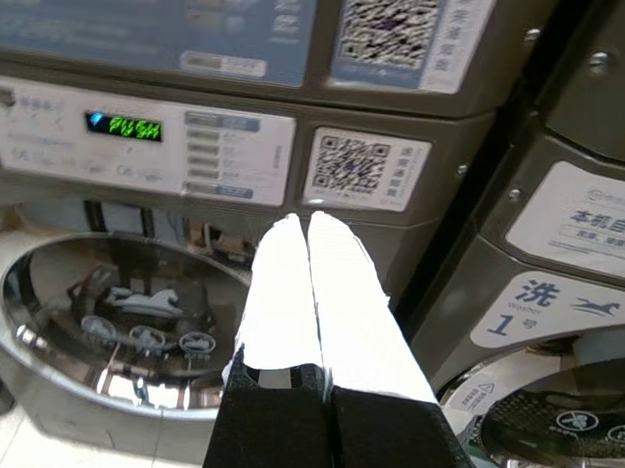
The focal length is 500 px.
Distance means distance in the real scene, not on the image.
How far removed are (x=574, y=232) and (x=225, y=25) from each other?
356 millimetres

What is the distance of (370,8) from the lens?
366 millimetres

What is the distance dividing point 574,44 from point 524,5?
0.065m

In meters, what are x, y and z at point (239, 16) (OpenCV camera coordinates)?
(-0.053, -0.155, 0.366)

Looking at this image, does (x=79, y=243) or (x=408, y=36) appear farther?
(x=79, y=243)

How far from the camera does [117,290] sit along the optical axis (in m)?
0.664

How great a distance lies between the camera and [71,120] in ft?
1.436

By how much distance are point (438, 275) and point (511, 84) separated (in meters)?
0.259

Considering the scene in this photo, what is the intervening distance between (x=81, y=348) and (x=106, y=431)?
1.073 feet

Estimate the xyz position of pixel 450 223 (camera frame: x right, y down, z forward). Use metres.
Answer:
(0.153, -0.012, 0.592)

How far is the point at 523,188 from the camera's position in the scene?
0.486m

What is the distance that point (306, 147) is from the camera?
1.497ft

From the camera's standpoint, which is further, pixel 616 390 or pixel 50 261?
pixel 616 390

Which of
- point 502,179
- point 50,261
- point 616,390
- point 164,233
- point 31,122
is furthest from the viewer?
point 616,390

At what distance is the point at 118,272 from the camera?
0.635 m

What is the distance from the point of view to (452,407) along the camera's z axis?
76.0 centimetres

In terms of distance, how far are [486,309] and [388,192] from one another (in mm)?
200

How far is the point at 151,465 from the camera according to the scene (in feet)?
3.651

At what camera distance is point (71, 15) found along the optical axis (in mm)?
367

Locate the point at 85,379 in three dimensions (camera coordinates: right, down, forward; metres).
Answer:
(-0.388, 0.249, 0.836)

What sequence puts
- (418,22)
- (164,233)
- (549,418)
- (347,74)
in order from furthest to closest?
(549,418) → (164,233) → (347,74) → (418,22)
